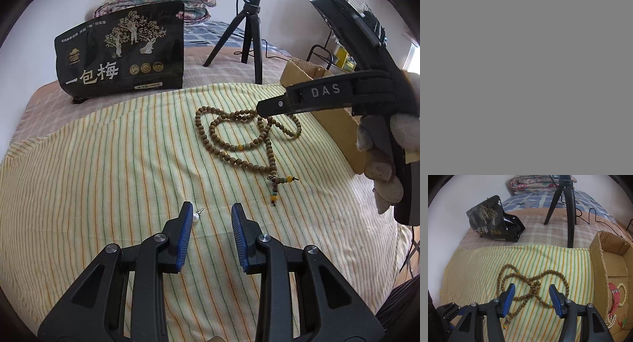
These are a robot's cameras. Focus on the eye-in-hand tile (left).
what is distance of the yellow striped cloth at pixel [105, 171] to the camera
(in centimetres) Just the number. 14.6
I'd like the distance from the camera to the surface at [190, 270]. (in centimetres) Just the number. 11.0
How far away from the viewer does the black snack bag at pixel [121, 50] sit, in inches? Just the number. 6.7
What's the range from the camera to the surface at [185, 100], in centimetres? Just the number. 22.0
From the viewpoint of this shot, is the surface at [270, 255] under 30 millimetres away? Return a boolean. false
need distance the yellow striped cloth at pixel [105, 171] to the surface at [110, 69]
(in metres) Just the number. 0.171
